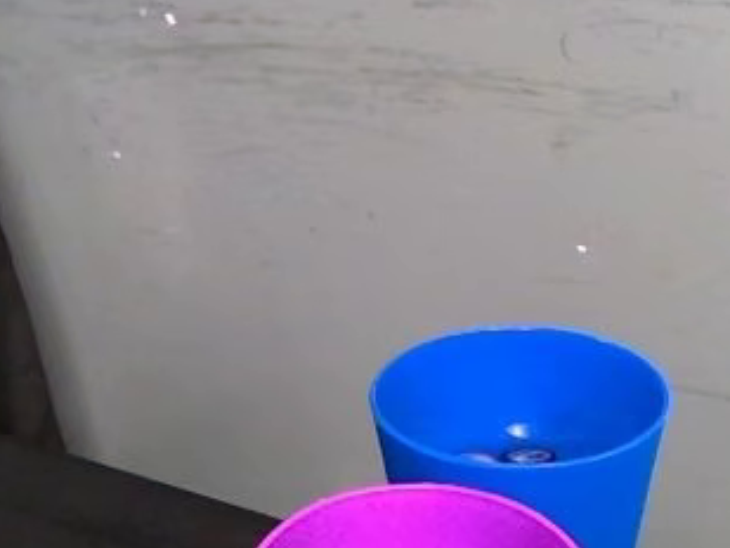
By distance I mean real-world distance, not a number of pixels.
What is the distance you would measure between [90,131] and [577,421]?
2.141 feet

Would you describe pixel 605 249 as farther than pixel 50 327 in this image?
No

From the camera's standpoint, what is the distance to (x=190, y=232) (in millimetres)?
780

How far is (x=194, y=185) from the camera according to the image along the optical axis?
2.477ft

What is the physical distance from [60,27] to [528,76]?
403 millimetres

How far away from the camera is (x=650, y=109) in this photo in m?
0.546

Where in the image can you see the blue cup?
(520,452)

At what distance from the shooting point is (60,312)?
0.917 meters

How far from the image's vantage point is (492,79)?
1.931ft

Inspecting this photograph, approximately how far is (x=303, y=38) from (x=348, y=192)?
0.366ft

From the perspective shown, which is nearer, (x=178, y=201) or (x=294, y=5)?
(x=294, y=5)

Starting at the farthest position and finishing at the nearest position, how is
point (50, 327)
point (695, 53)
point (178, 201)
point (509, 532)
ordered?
1. point (50, 327)
2. point (178, 201)
3. point (695, 53)
4. point (509, 532)

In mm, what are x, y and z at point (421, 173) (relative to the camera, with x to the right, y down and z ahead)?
(39, -68, 643)

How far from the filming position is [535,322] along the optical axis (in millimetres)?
642

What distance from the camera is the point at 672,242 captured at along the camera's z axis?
0.570 meters

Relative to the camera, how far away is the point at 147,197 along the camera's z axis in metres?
0.789

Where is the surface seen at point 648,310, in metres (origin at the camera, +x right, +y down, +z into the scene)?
(0.181, 0.024, 0.596)

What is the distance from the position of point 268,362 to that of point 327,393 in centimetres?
6.0
